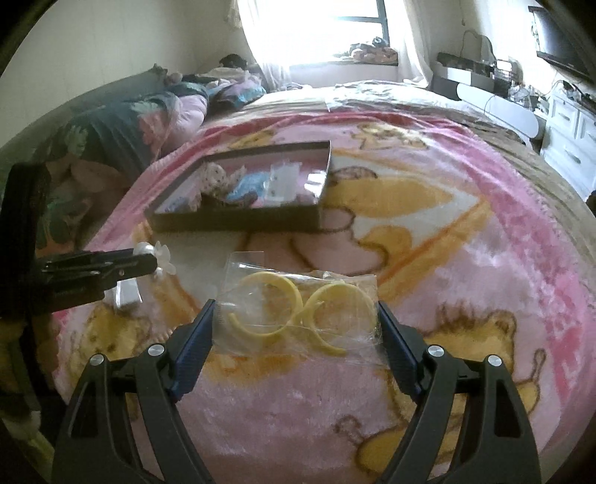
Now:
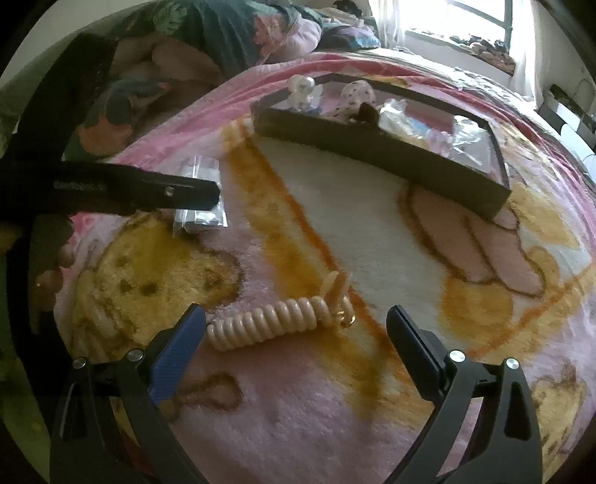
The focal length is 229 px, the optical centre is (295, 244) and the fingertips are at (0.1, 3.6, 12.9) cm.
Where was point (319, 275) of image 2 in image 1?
[187, 313]
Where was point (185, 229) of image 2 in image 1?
[121, 310]
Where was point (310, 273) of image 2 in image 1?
[182, 314]
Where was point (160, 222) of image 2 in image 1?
[108, 309]
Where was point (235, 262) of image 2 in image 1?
[148, 320]
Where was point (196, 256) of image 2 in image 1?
[130, 323]
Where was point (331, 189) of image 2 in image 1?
[193, 259]
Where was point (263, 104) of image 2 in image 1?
[152, 208]
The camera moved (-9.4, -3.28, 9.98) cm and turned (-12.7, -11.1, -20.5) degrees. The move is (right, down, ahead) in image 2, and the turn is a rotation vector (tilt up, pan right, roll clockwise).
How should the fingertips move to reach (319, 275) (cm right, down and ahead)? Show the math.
Same point in image 1: (187, 313)
Lens distortion: too large to triangulate
Depth by eye ≈ 13.9 cm
Right of the camera = (x - centre x) × depth / focal length = (319 - 295) × 13.9 / 229 = 1.5 cm
Down from the camera = (y - centre y) × depth / focal length = (275 - 244) × 13.9 / 229 = 1.9 cm
From the fingertips = (right, down, depth) - fingertips = (1.5, 1.9, 13.9) - (0.1, 3.6, 12.9) = (1.4, -1.7, 1.0) cm
Between the fingers? maybe
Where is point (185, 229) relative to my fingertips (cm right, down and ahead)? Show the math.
Same point in image 1: (121, 310)
Lens distortion: too large to triangulate
Depth by eye ≈ 15.8 cm
Right of the camera ≈ -8.3 cm
Down from the camera ≈ -1.1 cm
From the fingertips = (right, down, depth) - fingertips = (-8.3, -1.1, 15.8) - (0.1, 3.6, 12.9) = (-8.4, -4.7, 2.9) cm
Between the fingers? no
